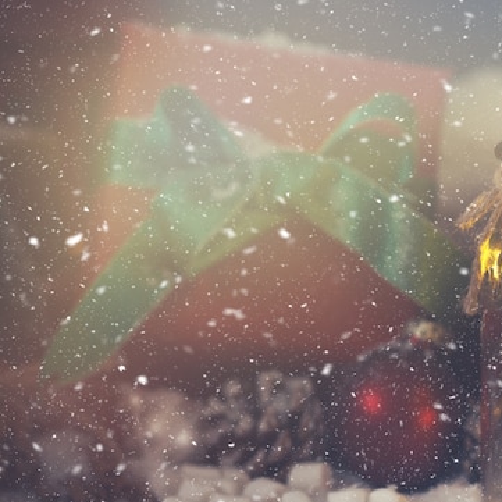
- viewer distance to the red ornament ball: 0.716 metres
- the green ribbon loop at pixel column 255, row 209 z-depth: 0.743 metres
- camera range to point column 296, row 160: 0.741 metres
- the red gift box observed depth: 0.751 metres
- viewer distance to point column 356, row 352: 0.748 metres
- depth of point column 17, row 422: 0.736 metres
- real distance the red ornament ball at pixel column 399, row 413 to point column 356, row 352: 0.040 metres
